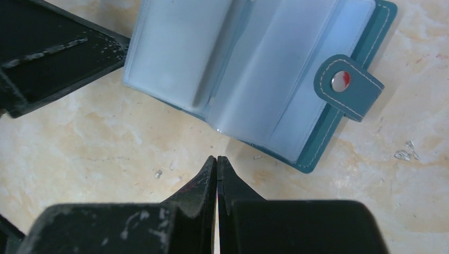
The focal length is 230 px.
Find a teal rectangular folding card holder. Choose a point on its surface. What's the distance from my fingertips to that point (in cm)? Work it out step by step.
Where the fingertips would meet: at (218, 160), depth ≈ 14.9 cm
Teal rectangular folding card holder: at (256, 63), depth ≈ 12.3 cm
Forward = object depth − fingertip depth = 12.3 − 14.9 = -2.6 cm
Right of the fingertips ≈ 2.1 cm
Down from the fingertips ≈ -5.5 cm
Total distance = √(forward² + right² + down²) = √((-2.6)² + 2.1² + (-5.5)²) = 6.4 cm
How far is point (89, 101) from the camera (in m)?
0.205
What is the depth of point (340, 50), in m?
0.121
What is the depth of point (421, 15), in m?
0.122
